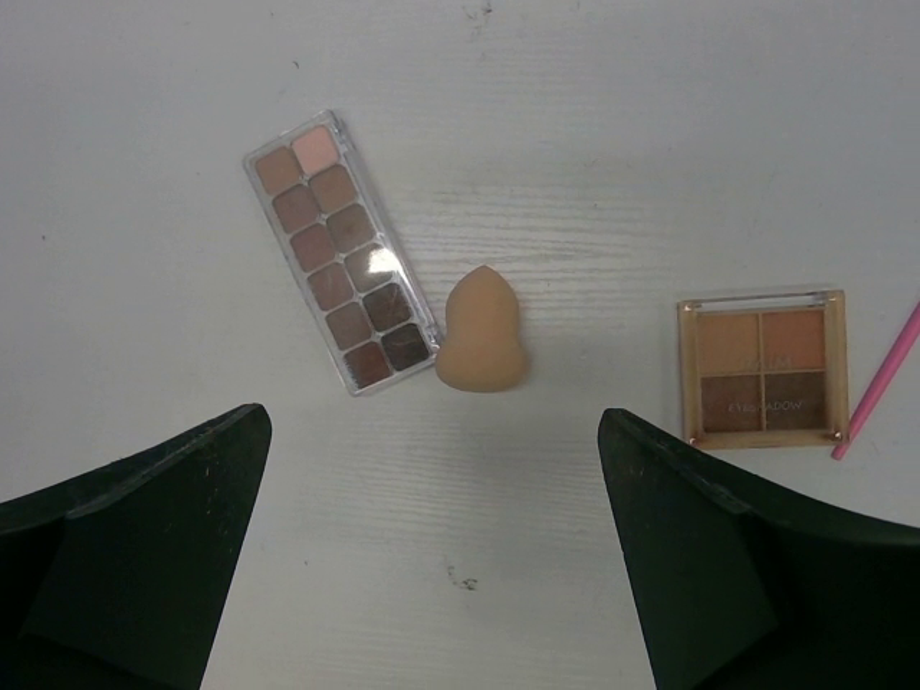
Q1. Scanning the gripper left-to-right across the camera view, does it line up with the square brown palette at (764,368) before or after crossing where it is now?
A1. after

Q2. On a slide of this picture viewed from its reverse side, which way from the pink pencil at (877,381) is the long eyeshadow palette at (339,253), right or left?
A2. right

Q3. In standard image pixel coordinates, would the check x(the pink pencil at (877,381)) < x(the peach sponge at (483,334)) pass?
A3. no

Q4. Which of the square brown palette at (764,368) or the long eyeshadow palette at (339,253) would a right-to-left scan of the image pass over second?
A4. the long eyeshadow palette

